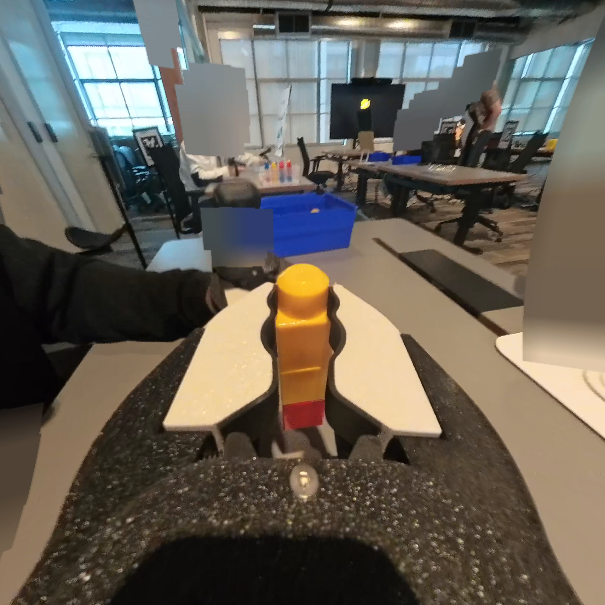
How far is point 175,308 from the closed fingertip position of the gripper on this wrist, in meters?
0.29

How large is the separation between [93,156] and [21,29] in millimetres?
1080

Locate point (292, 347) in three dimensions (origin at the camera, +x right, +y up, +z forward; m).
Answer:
(-0.005, -0.023, 0.132)

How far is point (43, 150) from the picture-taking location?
2.29 meters

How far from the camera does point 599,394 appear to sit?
276mm

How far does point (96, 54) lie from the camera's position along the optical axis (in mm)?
4257

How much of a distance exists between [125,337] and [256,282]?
249 millimetres

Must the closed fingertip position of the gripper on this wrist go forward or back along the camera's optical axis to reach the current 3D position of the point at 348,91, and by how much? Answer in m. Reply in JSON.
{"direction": "forward", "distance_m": 4.629}

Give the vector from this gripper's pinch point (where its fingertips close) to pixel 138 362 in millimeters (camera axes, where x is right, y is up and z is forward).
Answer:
(-223, -93, 203)

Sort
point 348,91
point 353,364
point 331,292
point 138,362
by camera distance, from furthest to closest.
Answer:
1. point 348,91
2. point 138,362
3. point 331,292
4. point 353,364

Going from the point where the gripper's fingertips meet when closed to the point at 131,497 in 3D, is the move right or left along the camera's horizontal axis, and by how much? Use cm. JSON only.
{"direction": "left", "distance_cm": 3.3}

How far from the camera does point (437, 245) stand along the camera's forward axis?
0.65m

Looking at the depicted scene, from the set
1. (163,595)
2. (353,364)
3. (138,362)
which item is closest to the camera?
(163,595)

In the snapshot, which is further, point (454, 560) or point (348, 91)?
point (348, 91)

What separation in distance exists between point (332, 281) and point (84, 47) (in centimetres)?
663.9

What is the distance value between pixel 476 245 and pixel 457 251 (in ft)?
8.54

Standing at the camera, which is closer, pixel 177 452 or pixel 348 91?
pixel 177 452

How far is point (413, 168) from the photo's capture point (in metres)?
2.71

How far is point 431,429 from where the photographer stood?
2.42 inches

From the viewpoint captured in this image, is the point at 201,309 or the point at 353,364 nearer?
the point at 353,364

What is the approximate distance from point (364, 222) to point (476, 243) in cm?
259.2

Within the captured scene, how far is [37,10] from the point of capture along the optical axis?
2.60 m

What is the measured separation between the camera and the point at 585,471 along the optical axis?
220mm

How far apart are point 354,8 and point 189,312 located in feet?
20.43

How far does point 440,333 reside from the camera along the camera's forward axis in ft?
1.22

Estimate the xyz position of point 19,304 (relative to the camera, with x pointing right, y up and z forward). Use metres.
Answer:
(-0.355, -0.003, 0.318)

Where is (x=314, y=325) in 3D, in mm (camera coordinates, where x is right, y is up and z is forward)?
(6, -11, 125)
